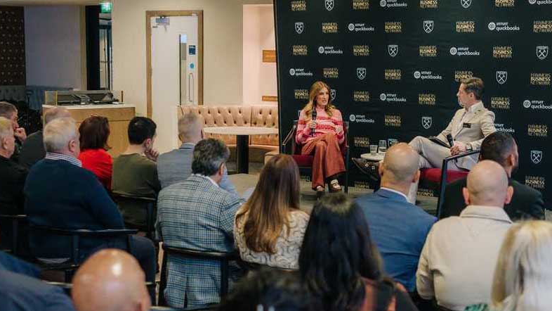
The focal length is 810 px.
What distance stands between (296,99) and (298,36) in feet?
2.61

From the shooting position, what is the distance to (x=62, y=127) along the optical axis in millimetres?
4399

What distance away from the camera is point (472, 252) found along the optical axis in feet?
9.72

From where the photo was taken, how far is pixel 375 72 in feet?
32.2

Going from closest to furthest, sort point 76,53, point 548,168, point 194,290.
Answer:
point 194,290 < point 548,168 < point 76,53

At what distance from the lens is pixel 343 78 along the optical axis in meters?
10.1

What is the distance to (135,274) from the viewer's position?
6.02 feet

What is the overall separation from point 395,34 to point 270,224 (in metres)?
6.51

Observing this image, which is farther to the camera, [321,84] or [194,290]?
[321,84]

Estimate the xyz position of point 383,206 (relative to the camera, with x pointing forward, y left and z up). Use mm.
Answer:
(3522, -467, -222)

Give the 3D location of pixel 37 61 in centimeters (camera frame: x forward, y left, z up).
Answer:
(1733, 493, 194)

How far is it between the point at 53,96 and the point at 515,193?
32.7 feet

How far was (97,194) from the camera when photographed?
167 inches

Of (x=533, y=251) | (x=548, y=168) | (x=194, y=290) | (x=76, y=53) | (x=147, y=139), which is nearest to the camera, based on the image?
(x=533, y=251)

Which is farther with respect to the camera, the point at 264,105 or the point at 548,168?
the point at 264,105

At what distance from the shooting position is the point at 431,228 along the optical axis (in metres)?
3.43

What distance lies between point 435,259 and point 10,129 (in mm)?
2640

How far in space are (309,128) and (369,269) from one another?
6336 mm

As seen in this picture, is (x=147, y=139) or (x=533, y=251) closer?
(x=533, y=251)

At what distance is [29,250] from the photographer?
444 centimetres

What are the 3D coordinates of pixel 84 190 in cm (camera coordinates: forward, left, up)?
(423, 97, -18)

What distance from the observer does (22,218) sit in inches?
174

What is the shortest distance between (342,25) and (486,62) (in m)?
1.98
